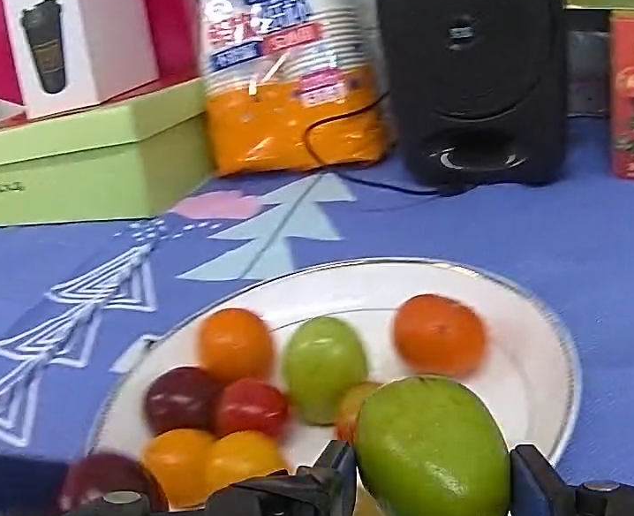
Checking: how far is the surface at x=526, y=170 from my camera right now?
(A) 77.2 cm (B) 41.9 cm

(B) 41.9 cm

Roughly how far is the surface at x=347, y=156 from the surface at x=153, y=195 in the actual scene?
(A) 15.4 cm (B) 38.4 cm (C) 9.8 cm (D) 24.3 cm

(A) 15.4 cm

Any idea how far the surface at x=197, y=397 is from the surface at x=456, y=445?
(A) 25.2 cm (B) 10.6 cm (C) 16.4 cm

(C) 16.4 cm

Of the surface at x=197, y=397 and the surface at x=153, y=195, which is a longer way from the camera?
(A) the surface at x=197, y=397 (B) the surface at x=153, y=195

(B) the surface at x=153, y=195

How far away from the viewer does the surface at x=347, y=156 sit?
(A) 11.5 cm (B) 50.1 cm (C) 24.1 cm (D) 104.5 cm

(B) 50.1 cm

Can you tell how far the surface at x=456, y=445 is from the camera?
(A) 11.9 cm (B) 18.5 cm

(A) 11.9 cm

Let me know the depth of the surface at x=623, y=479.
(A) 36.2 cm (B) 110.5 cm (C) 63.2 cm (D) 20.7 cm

(D) 20.7 cm

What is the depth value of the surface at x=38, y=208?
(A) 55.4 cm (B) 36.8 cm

(A) 55.4 cm

